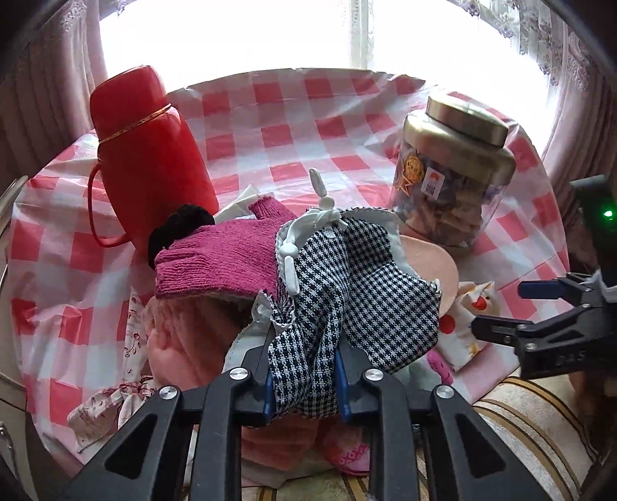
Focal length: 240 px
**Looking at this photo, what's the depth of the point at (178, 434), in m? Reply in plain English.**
The distance from the camera to the point at (178, 434) is 0.053 m.

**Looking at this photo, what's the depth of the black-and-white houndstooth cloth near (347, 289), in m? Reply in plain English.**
The distance from the camera to the black-and-white houndstooth cloth near (347, 289) is 0.121 m.

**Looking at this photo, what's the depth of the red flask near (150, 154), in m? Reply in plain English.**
The distance from the camera to the red flask near (150, 154) is 0.187 m.

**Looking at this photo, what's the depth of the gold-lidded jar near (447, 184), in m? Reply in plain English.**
The distance from the camera to the gold-lidded jar near (447, 184) is 0.191 m.

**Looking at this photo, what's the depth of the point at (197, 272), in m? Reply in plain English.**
The distance from the camera to the point at (197, 272) is 0.124 m.

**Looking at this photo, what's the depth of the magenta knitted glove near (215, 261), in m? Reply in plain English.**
The distance from the camera to the magenta knitted glove near (215, 261) is 0.135 m.

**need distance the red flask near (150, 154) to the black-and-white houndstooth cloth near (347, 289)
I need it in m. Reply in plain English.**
The red flask near (150, 154) and the black-and-white houndstooth cloth near (347, 289) are 0.229 m apart.

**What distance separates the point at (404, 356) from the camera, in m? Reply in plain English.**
The estimated depth of the point at (404, 356) from the camera is 0.118 m.

